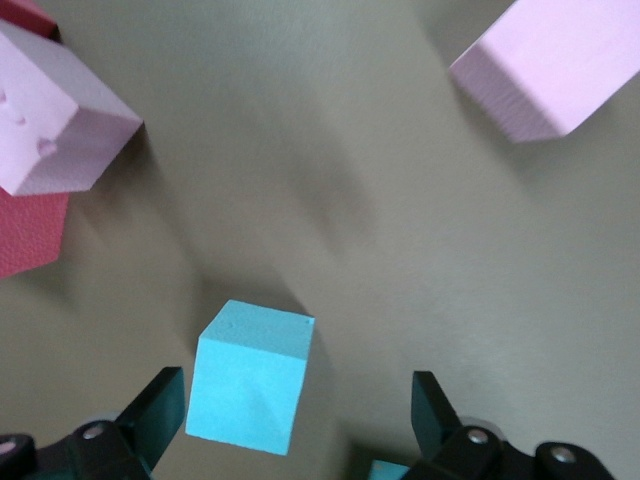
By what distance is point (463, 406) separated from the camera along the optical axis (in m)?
0.27

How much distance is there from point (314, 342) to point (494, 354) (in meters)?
0.12

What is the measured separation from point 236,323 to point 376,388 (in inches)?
4.36

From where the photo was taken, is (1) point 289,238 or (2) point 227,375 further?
(1) point 289,238

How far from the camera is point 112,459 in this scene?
8.9 centimetres

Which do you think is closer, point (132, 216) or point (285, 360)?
point (285, 360)

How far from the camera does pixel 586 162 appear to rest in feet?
0.76

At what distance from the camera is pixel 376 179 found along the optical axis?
0.24 metres

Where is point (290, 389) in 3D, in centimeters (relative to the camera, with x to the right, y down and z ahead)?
(-1.7, 7.8, 20.7)

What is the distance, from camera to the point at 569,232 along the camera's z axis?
24.1cm

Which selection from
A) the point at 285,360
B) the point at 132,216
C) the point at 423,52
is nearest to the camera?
the point at 285,360

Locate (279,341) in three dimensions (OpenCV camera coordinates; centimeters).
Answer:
(-2.5, 5.5, 21.8)

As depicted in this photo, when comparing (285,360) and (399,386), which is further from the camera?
(399,386)

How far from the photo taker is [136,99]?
0.785 ft

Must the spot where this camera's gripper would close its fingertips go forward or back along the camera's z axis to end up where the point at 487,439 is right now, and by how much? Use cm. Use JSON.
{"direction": "back", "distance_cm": 6.2}

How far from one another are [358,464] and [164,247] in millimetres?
207

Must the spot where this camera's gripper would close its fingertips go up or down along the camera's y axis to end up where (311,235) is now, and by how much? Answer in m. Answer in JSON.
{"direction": "up", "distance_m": 0.068}

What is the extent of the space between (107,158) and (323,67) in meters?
0.14

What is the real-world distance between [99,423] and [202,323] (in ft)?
0.52

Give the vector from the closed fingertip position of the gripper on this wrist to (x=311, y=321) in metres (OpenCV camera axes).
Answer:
(0.003, -0.011, 0.092)

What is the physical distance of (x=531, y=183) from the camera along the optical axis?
23.6 cm

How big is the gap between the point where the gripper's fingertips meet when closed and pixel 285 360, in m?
0.04

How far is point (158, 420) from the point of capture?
12.8 centimetres

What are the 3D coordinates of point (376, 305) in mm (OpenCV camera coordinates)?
(35, 41, 257)

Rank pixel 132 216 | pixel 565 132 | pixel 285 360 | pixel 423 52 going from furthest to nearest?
pixel 132 216 → pixel 423 52 → pixel 285 360 → pixel 565 132

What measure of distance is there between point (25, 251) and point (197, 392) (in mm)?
136

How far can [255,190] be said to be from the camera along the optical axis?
0.808ft
